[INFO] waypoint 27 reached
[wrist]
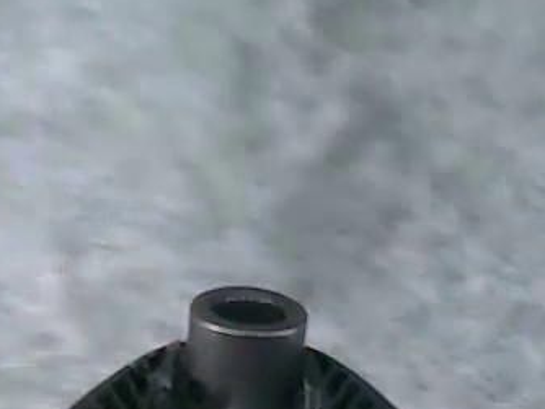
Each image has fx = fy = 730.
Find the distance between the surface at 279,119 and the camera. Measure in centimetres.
The estimated depth of the surface at 279,119 from the camera is 13.6 cm.
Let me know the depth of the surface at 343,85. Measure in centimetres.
The distance between the lens and the surface at 343,85 is 13.4 cm.
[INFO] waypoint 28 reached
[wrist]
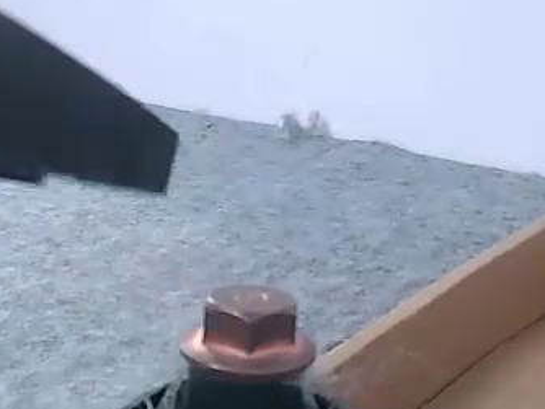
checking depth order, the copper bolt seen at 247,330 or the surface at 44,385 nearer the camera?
Comparing the copper bolt seen at 247,330 and the surface at 44,385, the smaller distance from the camera belongs to the copper bolt seen at 247,330.
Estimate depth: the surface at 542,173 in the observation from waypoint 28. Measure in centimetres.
In camera coordinates, the surface at 542,173 in the observation from waypoint 28 has a depth of 42.4 cm.
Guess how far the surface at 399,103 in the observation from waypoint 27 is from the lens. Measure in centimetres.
From the lens, the surface at 399,103 in the observation from waypoint 27 is about 13.4 cm away.
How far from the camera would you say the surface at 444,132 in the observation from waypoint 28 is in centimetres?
The surface at 444,132 in the observation from waypoint 28 sits 45.5 cm from the camera.
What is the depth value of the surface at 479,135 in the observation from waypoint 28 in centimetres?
The surface at 479,135 in the observation from waypoint 28 sits 44.2 cm from the camera.
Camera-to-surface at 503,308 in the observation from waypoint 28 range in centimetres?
The surface at 503,308 in the observation from waypoint 28 sits 25.9 cm from the camera.
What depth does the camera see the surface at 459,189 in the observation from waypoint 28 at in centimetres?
The surface at 459,189 in the observation from waypoint 28 lies at roughly 40.9 cm from the camera.
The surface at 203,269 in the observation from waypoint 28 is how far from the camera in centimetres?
The camera is separated from the surface at 203,269 in the observation from waypoint 28 by 33.9 cm.
